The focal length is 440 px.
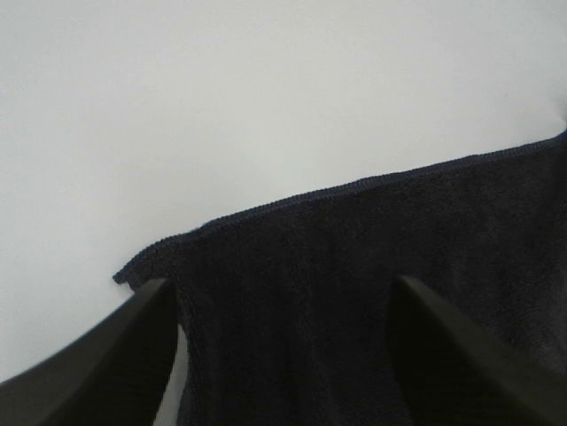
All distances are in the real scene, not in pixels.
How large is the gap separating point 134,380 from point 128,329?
1.0 centimetres

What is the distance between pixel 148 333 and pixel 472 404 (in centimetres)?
6.5

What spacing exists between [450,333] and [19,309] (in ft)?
0.540

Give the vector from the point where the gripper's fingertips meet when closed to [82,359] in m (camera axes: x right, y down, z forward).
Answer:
(-0.035, -0.003, -0.043)

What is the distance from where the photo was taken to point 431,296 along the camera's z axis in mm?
104

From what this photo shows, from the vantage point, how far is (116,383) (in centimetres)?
7.9

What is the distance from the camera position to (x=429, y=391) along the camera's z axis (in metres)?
0.095

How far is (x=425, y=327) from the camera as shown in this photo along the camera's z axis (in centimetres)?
9.6

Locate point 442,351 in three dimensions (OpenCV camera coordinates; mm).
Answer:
(32, 32, 88)

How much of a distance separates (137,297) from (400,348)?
6.6cm

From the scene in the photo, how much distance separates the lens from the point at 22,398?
0.065 metres

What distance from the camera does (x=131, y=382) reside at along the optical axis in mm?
88

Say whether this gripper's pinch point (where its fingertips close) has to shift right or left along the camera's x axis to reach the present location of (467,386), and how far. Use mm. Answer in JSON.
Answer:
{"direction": "right", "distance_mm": 33}

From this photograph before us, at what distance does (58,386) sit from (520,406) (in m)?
0.069

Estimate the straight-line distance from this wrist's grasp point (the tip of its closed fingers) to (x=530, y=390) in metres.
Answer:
0.065

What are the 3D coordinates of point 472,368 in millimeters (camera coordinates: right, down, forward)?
(33, 30, 76)

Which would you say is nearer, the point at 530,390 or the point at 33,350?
the point at 530,390

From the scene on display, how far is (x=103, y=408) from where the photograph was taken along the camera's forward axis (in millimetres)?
73

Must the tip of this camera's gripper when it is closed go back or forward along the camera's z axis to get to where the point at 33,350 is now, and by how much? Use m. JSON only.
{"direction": "forward", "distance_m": 0.048}

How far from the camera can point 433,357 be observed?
0.092m

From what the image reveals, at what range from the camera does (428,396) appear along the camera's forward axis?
9.5cm

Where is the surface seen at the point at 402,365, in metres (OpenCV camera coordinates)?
(0.030, 0.043, 0.111)
